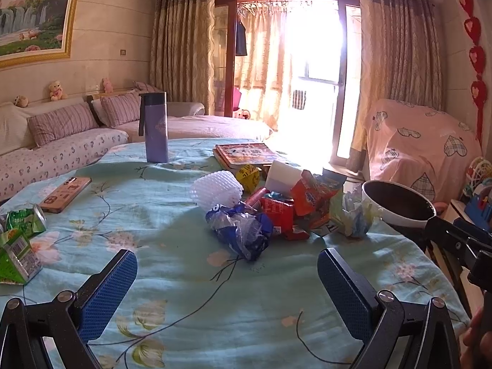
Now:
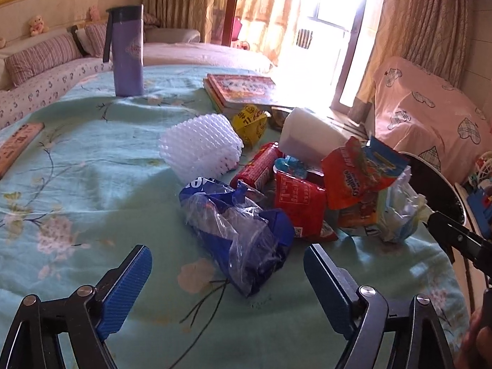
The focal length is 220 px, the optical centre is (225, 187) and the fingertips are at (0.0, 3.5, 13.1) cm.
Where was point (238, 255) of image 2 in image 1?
[241, 237]
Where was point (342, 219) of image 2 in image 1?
[310, 224]
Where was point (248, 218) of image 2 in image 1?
[245, 217]
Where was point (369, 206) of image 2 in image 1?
[325, 211]
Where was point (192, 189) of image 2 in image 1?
[213, 211]
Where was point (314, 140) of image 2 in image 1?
[286, 178]
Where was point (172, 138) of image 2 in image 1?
[196, 185]
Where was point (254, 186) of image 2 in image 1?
[249, 207]
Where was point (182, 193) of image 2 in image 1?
[207, 214]
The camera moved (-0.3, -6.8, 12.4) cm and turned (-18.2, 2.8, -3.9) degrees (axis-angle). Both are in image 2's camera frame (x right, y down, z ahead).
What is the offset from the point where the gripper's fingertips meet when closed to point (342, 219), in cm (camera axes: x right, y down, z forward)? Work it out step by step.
Same point in image 1: (310, 224)
Lens distortion: large, but it mostly cancels out here
Corrected for the turn = (310, 224) rotated by (18.2, -2.8, 3.9) degrees = (297, 159)
Shift in y = 159 − 219 = -60 px
Pixels from centre = 159 − 187 = -28 px
Depth = (focal length × move down − pixels from centre × move ahead) / shift = (220 × (-6.8) − (-28) × 12.4) / (-60) = (-1496 − (-347.2)) / (-60) = -1148.8 / (-60) = 19.1 cm
Right of the camera ≈ 11.4 cm
Down from the camera ≈ 3.1 cm
Offset = (right, down, depth) − fingertips = (11.4, 3.1, 19.1) − (0.0, 3.5, 13.1) = (11.4, -0.4, 6.0) cm
Would closing now pinch that exact spot? no
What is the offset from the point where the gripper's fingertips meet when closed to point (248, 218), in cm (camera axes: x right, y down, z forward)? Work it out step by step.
Same point in image 1: (245, 217)
Lens distortion: small
Corrected for the turn = (245, 217) rotated by (18.2, -2.8, 3.9) degrees = (235, 147)
Shift in y = 147 − 218 = -71 px
Pixels from centre = 147 − 187 = -40 px
Depth = (focal length × move down − pixels from centre × move ahead) / shift = (220 × (-6.8) − (-40) × 12.4) / (-71) = (-1496 − (-496)) / (-71) = -1000 / (-71) = 14.1 cm
Right of the camera = (x − centre x) × depth / focal length = (248 − 225) × 14.1 / 220 = 1.5 cm
Down from the camera = (y − centre y) × depth / focal length = (218 − 187) × 14.1 / 220 = 2.0 cm
Offset = (right, down, depth) − fingertips = (1.5, 2.0, 14.1) − (0.0, 3.5, 13.1) = (1.5, -1.5, 1.0) cm
Would closing now pinch that exact spot? maybe
